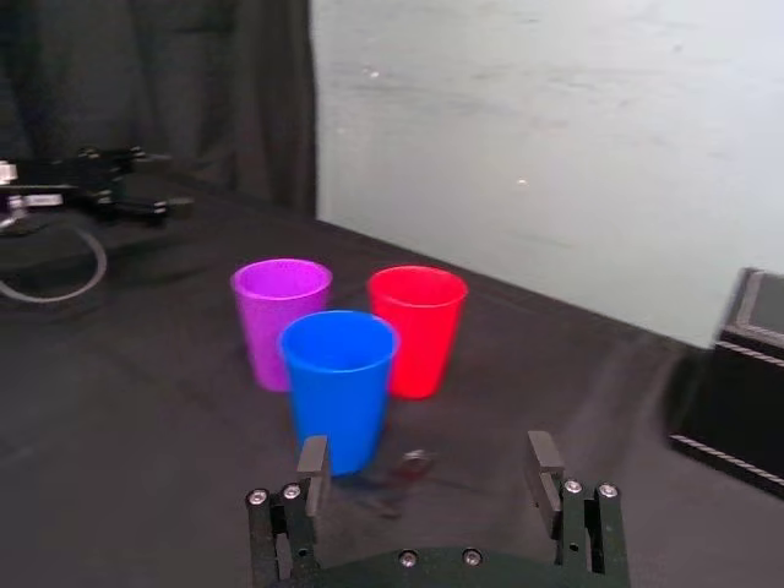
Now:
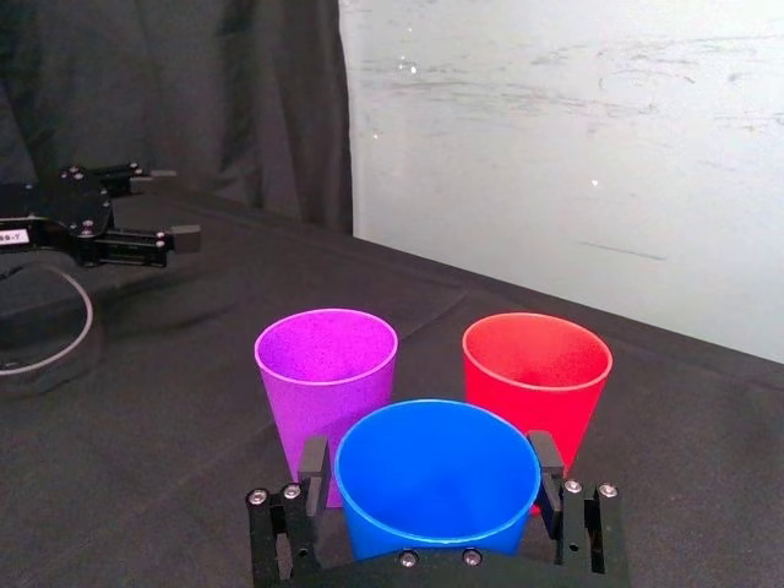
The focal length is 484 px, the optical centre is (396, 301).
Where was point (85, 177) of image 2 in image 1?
[99, 156]
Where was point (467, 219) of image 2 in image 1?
[417, 208]
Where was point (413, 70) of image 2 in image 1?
[375, 74]
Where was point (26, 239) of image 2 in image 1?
[60, 202]
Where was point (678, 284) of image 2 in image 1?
[583, 269]
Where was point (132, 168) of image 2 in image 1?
[134, 151]
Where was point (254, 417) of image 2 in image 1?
[229, 339]
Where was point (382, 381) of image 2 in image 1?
[316, 301]
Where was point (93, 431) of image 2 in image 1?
[110, 345]
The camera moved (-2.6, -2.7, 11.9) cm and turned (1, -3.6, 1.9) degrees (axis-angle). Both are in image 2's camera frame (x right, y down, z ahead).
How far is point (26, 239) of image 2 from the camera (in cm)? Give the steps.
Same point in image 1: (60, 202)
Lens distortion: small
With the camera's turn undone = (60, 202) rotated by (-1, 3.6, -1.9) degrees = (101, 225)
Parallax in x = 101 - 26 = 75 px
Pixels from centre = 101 - 396 = -295 px
Depth = (focal length * move right - pixels from centre * move ahead) / parallax = (484 * (-2.6) - (-295) * 11.9) / 75 = (-1258.4 - (-3510.5)) / 75 = 2252.1 / 75 = 30.0 cm
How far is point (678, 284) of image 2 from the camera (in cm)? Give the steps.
Same point in image 1: (583, 269)
Lens distortion: small
With the camera's turn undone = (583, 269) rotated by (-1, 3.6, -1.9) degrees = (618, 270)
Parallax in x = 618 - 678 = -60 px
Pixels from centre = 618 - 396 = 222 px
Depth = (focal length * move right - pixels from centre * move ahead) / parallax = (484 * (-2.6) - 222 * 11.9) / (-60) = (-1258.4 - 2641.8) / (-60) = -3900.2 / (-60) = 65.0 cm
